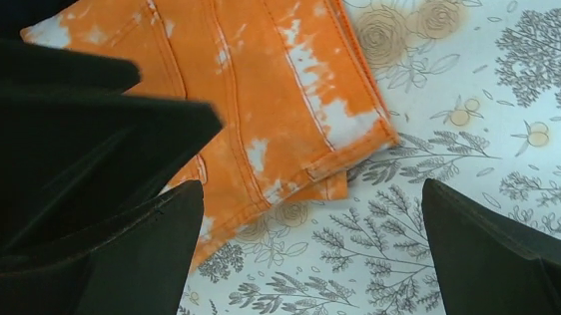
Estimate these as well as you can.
Operator: In the camera view, which horizontal direction from the gripper is the fabric seen at (x=230, y=21) in?
Robot: Left.
Operator: Does pushing the gripper 30 cm ahead make its fingertips undershoot the fabric seen at (x=230, y=21)?
Robot: Nope.
